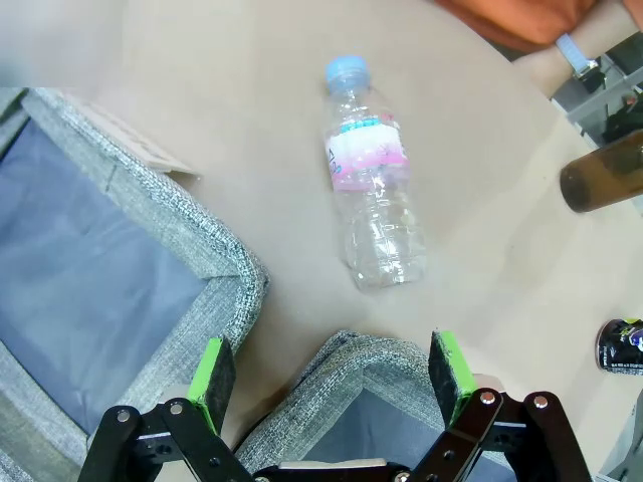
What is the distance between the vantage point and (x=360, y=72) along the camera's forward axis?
0.247m

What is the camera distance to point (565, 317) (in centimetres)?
29.2

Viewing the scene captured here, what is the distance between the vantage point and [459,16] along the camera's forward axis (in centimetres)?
31.6

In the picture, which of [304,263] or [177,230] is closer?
[177,230]

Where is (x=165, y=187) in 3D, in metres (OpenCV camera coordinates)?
(-0.073, -0.028, 0.158)

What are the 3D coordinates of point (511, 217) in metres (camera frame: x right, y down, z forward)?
(0.169, -0.027, 0.294)

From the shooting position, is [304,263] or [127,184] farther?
[304,263]

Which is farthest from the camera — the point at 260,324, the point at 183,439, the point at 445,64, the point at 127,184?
the point at 445,64

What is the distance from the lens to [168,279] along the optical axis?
0.237m

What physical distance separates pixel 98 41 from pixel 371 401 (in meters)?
0.392

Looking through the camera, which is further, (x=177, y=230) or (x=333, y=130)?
(x=333, y=130)

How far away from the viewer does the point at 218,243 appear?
0.520ft

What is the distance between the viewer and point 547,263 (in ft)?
0.966

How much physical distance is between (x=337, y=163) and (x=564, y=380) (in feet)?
0.969

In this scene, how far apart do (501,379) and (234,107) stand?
1.039 feet

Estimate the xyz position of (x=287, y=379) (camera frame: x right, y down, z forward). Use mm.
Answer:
(-25, 94, 250)

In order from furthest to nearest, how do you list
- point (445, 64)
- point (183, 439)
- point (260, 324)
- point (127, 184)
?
1. point (445, 64)
2. point (260, 324)
3. point (127, 184)
4. point (183, 439)

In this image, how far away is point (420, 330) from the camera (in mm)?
269

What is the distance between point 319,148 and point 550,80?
0.289 metres

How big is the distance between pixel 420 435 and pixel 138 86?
363 mm

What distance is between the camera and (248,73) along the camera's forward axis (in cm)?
27.4

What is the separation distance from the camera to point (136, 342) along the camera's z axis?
22.8 cm

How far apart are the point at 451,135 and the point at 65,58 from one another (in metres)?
0.368
